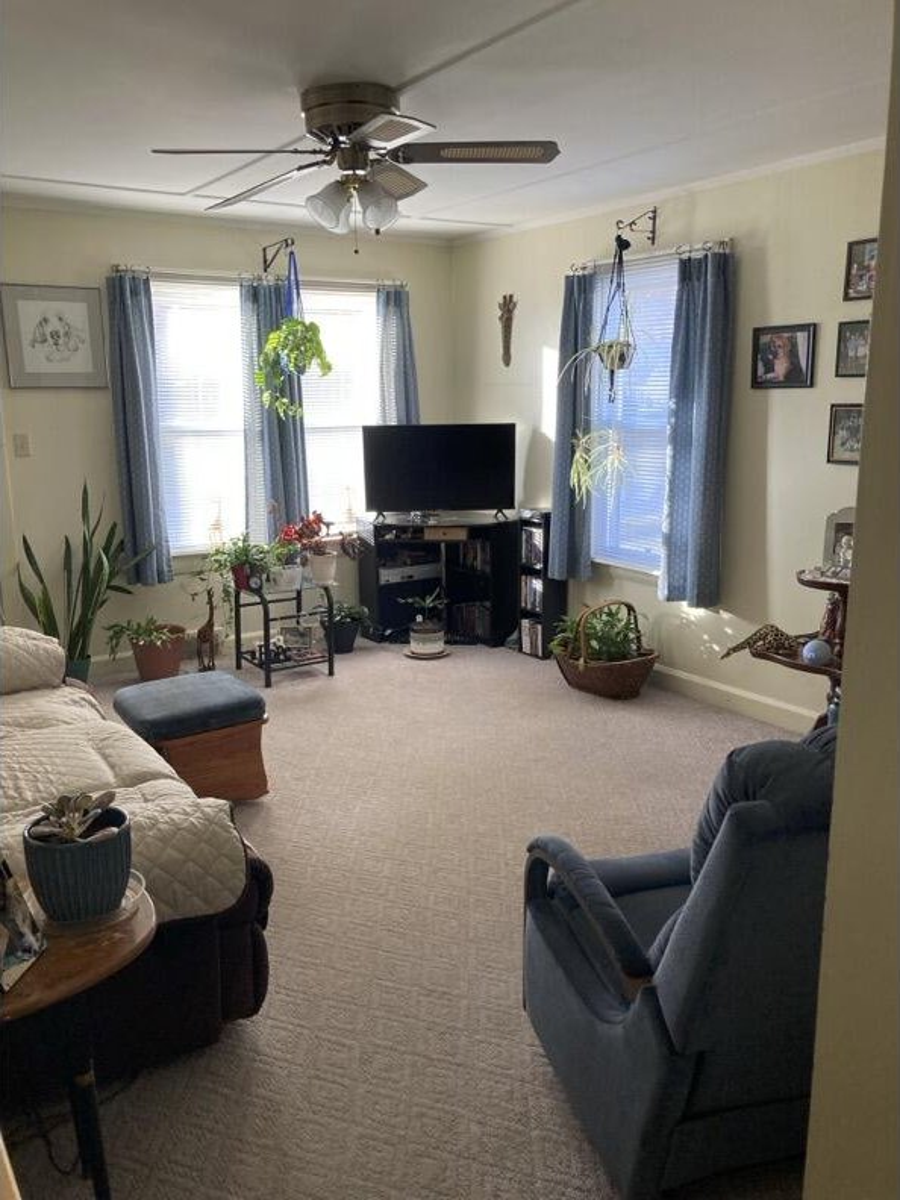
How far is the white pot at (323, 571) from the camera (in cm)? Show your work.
Opposite edges: (324, 552), (324, 587)
True size ≈ 19.7 cm
Size in the image = 587 - 552 = 35 px
Focal length ≈ 940 px
Depth = focal length * true size / size in the image = 940 * 19.7 / 35 = 529.1 cm
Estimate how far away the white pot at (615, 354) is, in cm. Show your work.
Opposite edges: (596, 353), (634, 353)
True size ≈ 19.5 cm
Size in the image = 634 - 596 = 38 px
Depth = focal length * true size / size in the image = 940 * 19.5 / 38 = 482.4 cm
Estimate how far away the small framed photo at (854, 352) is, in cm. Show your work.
Opposite edges: (854, 320), (850, 378)
True size ≈ 24.2 cm
Size in the image = sqrt((854 - 850)^2 + (378 - 320)^2) = 58 px
Depth = focal length * true size / size in the image = 940 * 24.2 / 58 = 392.2 cm
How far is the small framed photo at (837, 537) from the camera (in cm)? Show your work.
Opposite edges: (842, 507), (836, 568)
True size ≈ 25.1 cm
Size in the image = sqrt((842 - 836)^2 + (568 - 507)^2) = 61 px
Depth = focal length * true size / size in the image = 940 * 25.1 / 61 = 386.8 cm
